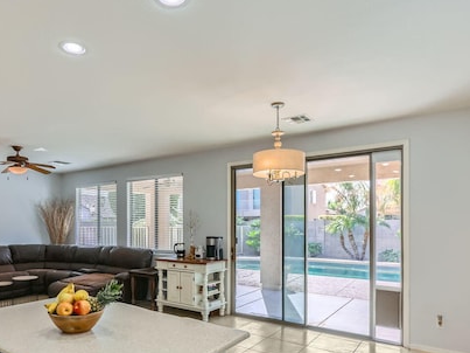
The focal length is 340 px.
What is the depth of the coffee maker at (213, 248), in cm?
526.2
